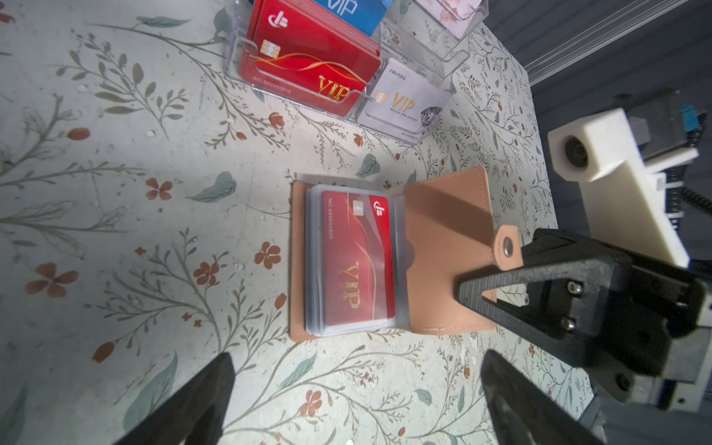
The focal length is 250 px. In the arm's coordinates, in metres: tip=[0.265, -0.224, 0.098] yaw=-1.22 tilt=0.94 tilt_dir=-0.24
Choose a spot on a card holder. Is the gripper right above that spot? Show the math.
Card holder: at (401, 48)
Where the gripper would land: (272, 339)
Gap right in the picture ≈ 0.077 m
Gap up in the picture ≈ 0.221 m
Picture right, in the arm's axes = (cos(yaw), sin(yaw)) = (cos(-1.22), sin(-1.22)) = (0.344, -0.939)
Picture up, in the arm's axes = (-sin(yaw), cos(yaw)) = (0.939, 0.344)
Move = gap right · picture right + gap up · picture up = 0.077 · (0.344, -0.939) + 0.221 · (0.939, 0.344) = (0.234, 0.004) m
Target = tip + move = (0.265, -0.224) + (0.234, 0.004) = (0.499, -0.220) m
Distance to move = √(0.234² + 0.004²) = 0.234 m
Lined up (within 0.02 m)? 0.234 ≥ 0.02, so no
